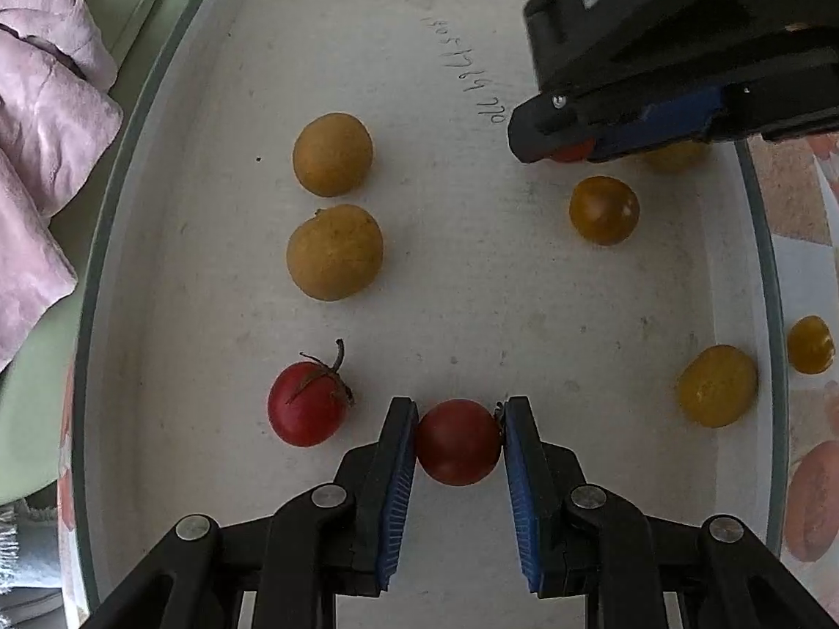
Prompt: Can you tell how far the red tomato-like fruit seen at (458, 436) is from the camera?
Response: 0.110 meters

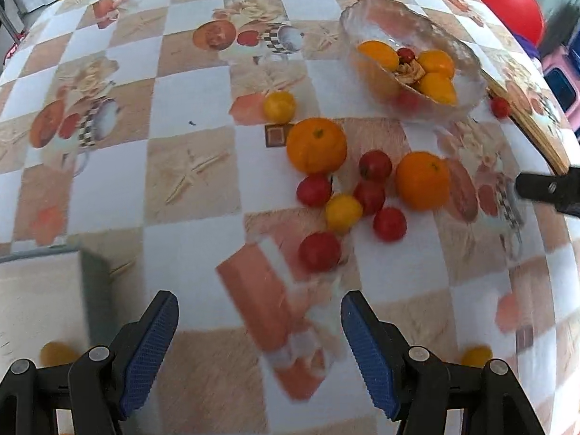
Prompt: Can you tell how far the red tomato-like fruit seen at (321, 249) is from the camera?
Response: 0.152 meters

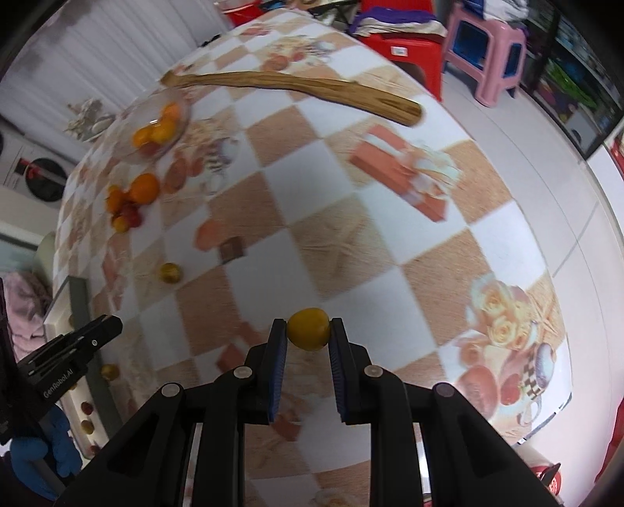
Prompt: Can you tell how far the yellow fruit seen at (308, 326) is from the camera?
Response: 0.108 meters

